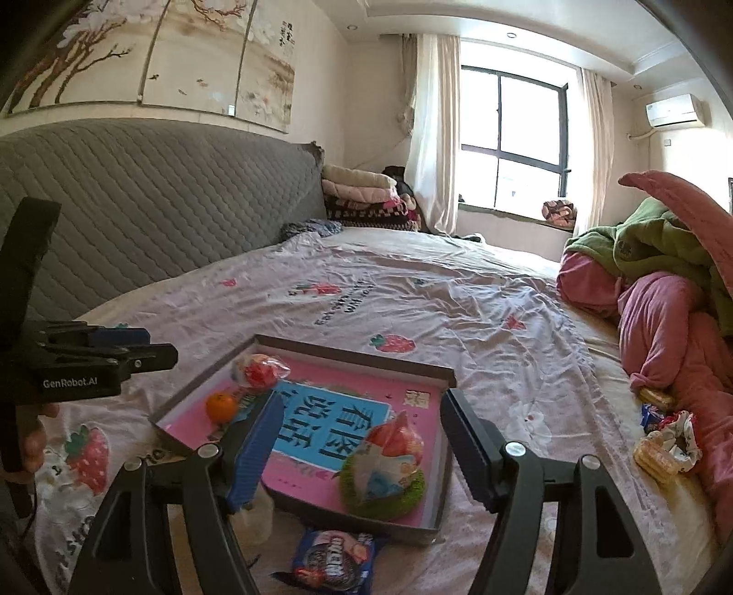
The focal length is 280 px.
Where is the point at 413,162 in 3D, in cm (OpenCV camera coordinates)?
(46.0, -146.3, 228.6)

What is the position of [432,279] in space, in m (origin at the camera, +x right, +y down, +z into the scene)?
(0.183, -0.108, 0.726)

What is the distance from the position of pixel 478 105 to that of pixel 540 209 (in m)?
1.57

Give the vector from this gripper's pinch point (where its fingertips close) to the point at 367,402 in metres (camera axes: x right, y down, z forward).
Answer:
(0.004, 0.062, 0.198)

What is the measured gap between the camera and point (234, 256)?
0.96 m

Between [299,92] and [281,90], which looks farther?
[299,92]

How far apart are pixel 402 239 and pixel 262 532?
4.592 ft

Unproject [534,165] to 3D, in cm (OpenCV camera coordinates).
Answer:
(204.9, -185.9, 254.2)

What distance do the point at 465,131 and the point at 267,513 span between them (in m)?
3.69

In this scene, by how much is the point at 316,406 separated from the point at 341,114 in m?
2.91

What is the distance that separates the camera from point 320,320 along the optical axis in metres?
0.53

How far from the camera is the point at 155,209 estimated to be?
2.128 feet

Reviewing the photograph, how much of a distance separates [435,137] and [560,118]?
1926 millimetres

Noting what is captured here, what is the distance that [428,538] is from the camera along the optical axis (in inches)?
6.15

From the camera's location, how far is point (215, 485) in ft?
0.20

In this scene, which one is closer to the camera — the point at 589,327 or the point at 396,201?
the point at 589,327

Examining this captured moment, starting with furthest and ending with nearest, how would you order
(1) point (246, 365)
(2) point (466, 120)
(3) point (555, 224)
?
(2) point (466, 120)
(3) point (555, 224)
(1) point (246, 365)

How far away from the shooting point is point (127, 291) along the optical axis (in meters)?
0.59

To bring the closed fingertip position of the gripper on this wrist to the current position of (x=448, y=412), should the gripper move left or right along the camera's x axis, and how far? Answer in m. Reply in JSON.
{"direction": "right", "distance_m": 0.032}

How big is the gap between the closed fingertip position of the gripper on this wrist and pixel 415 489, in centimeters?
12.4

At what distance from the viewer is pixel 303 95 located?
62.16 inches

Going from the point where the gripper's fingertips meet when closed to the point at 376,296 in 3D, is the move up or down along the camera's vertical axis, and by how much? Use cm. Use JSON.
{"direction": "up", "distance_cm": 9.1}

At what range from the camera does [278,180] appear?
1.27 meters

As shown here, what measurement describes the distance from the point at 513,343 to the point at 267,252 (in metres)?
0.83

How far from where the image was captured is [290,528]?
0.571 ft

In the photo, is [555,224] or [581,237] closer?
[581,237]

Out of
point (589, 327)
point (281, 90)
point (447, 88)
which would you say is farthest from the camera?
point (447, 88)
